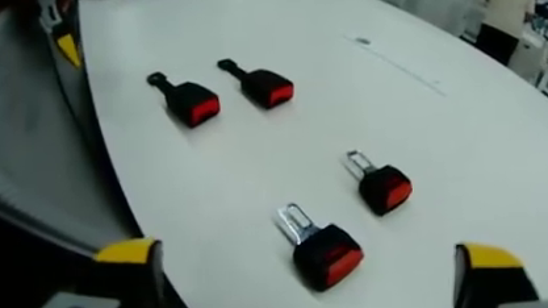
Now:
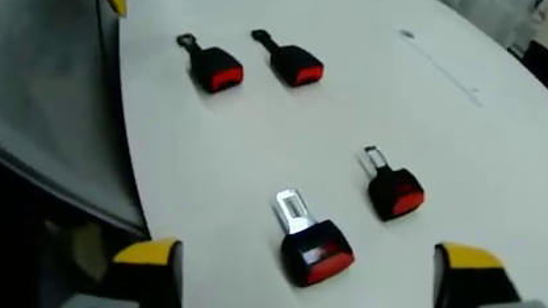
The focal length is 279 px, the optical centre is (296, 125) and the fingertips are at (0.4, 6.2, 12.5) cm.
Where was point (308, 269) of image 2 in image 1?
[324, 273]
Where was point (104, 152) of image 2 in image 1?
[95, 193]
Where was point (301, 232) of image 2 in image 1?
[308, 240]
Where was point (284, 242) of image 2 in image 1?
[295, 253]
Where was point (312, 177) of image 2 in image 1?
[303, 187]
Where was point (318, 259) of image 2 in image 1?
[332, 262]
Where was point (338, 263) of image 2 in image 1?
[350, 262]
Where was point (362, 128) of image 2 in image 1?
[339, 134]
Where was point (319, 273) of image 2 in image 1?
[335, 274]
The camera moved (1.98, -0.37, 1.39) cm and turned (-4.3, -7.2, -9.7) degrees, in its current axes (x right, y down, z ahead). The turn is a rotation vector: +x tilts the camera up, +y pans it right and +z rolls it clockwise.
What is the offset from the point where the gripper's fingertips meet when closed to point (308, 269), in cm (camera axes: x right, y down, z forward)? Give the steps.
In image 1: (324, 273)
Lens distortion: large, but it has little effect on this depth
Without the rotation = (324, 273) rotated by (4.3, 7.2, 9.7) degrees = (335, 255)
Disparity in x = 335 - 308 = 27 px
Pixels from centre = 335 - 296 = 39 px
Depth = (focal length × move right - pixels from centre × move ahead) / disparity = (279 × 1.98 - 39 × 1.39) / 27 = (552.42 - 54.21) / 27 = 498.21 / 27 = 18.5 cm
Right of the camera ≈ 0.8 cm
Down from the camera ≈ 10.6 cm
From the fingertips = (right, down, depth) - fingertips = (0.8, 10.6, 18.5) - (0.4, 6.2, 12.5) = (0.4, 4.4, 6.0) cm
Would closing now pinch that exact spot? no
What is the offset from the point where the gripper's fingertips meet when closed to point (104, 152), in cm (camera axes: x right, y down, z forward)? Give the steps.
In image 1: (95, 193)
Lens distortion: too large to triangulate
Depth ≈ 23.9 cm
Right of the camera ≈ -19.9 cm
Down from the camera ≈ 2.8 cm
From the fingertips = (right, down, depth) - fingertips = (-19.9, 2.8, 23.9) - (0.4, 6.2, 12.5) = (-20.3, -3.4, 11.4) cm
Would closing now pinch that exact spot? no
